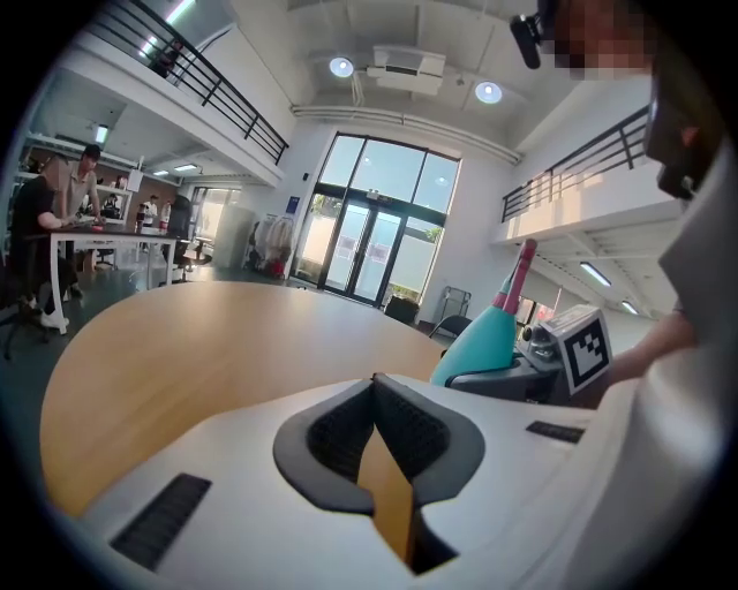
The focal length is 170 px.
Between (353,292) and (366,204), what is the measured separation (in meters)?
2.140

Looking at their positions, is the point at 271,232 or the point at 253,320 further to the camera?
the point at 271,232

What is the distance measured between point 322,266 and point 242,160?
2964 mm

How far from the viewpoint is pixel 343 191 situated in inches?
154.55

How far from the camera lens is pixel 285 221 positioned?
365.3 centimetres

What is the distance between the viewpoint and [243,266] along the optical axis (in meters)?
3.936

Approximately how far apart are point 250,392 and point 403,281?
3915 millimetres

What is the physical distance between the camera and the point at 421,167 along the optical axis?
11.868 ft

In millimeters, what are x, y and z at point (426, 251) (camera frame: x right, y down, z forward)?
(1263, -933, 3851)

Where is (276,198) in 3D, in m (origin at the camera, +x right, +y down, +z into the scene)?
(-2.417, -2.389, 3.811)

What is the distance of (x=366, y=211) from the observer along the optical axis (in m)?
3.933

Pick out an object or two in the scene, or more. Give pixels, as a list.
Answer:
- spray bottle [490,340]

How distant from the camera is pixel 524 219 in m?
2.282

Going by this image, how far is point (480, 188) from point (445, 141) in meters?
1.471

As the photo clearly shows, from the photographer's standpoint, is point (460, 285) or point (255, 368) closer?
point (255, 368)

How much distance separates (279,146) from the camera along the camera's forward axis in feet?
11.122

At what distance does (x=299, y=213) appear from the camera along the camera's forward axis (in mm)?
3834

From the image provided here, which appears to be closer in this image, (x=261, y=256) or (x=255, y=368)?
(x=255, y=368)
